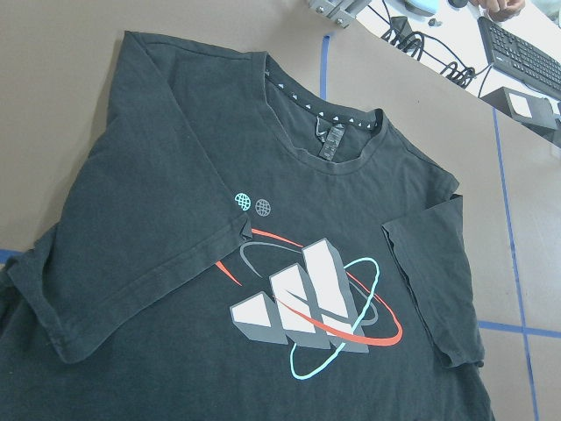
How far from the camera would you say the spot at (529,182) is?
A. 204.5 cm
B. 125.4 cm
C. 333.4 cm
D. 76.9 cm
D.
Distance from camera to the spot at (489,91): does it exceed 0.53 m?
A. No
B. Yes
B.
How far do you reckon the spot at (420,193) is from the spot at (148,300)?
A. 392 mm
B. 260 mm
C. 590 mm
A.
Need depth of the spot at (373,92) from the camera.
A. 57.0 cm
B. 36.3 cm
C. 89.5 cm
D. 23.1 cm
A.
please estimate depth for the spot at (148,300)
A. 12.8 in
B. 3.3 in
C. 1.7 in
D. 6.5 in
A.
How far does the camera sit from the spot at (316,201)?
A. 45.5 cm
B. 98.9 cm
A.
